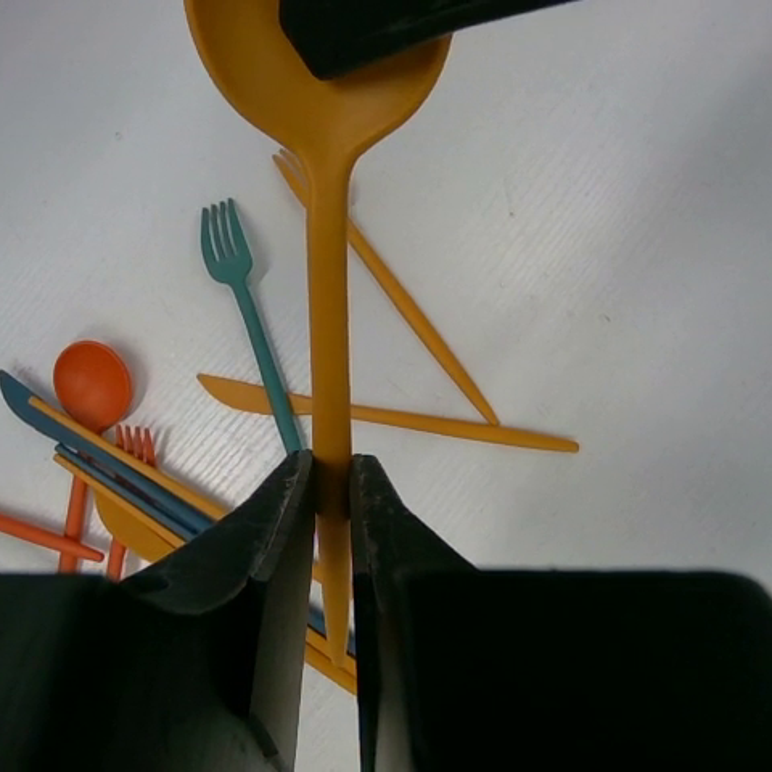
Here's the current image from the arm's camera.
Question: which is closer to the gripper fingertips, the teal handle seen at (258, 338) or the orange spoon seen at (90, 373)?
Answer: The teal handle

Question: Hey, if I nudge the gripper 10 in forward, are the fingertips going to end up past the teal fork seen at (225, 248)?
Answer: Yes

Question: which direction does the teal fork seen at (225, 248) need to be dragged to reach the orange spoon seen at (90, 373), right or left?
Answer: Left

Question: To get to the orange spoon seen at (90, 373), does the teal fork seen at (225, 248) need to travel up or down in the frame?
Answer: Down

